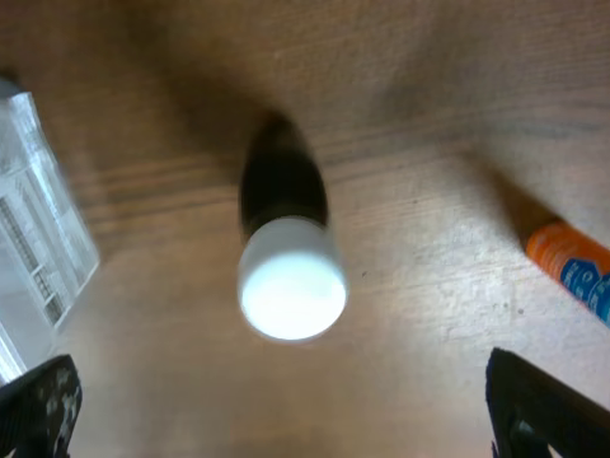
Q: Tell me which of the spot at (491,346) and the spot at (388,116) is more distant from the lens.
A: the spot at (491,346)
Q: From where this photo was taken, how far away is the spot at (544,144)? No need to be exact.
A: 22 centimetres
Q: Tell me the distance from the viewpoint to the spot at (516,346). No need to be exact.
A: 27 centimetres
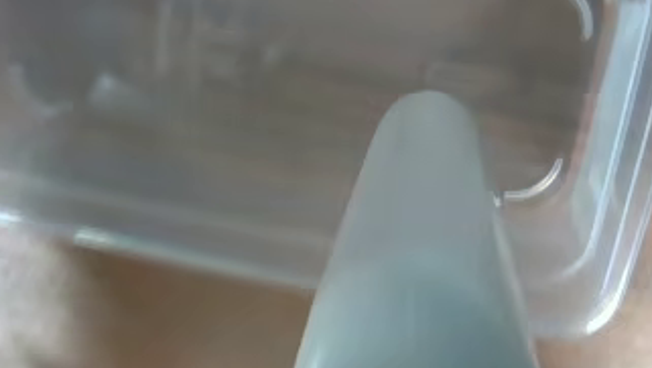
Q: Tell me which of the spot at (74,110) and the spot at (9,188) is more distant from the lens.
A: the spot at (74,110)
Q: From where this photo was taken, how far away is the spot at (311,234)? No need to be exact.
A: 34 centimetres
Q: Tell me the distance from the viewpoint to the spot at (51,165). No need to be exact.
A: 38 centimetres
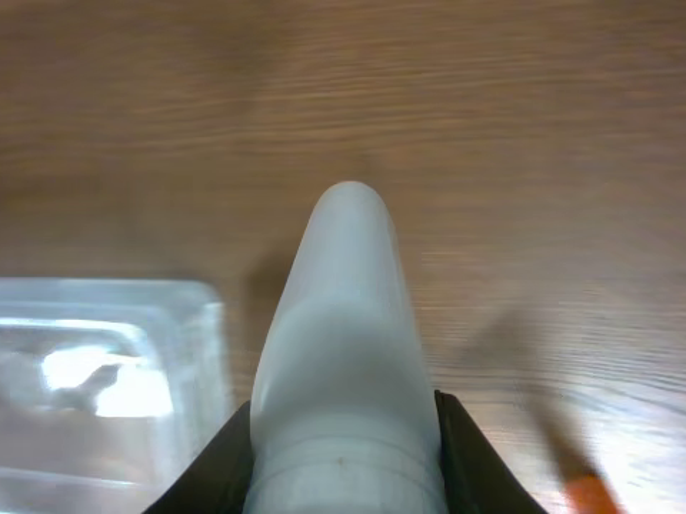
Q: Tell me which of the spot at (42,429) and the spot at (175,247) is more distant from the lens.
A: the spot at (42,429)
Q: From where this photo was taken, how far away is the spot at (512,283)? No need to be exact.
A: 29 centimetres
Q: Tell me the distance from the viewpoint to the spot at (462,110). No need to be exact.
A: 27 centimetres
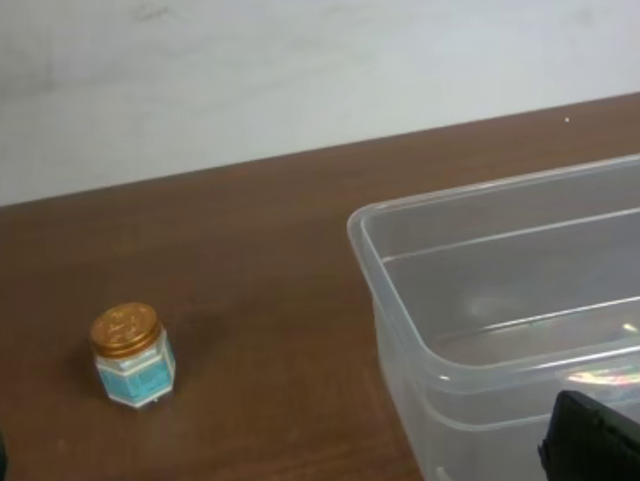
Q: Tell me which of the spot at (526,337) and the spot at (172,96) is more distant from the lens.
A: the spot at (172,96)
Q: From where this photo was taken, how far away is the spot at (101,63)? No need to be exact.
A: 54 centimetres
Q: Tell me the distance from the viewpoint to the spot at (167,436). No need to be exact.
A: 31 centimetres
